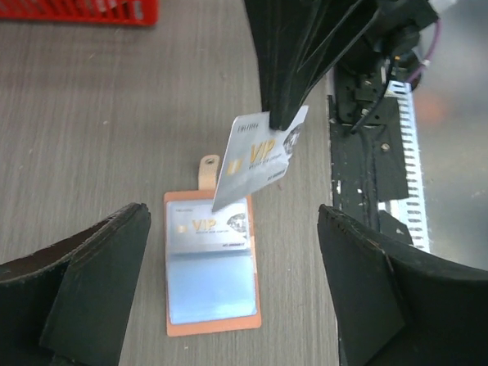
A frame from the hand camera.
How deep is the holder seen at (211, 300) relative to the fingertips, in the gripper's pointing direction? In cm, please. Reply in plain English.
The approach depth from the fingertips to the holder seen at (211, 300) is about 3.6 cm.
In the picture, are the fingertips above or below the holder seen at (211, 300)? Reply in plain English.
In the picture, the fingertips are above the holder seen at (211, 300).
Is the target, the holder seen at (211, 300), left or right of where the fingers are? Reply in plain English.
For alignment with the holder seen at (211, 300), the direction of travel is left.
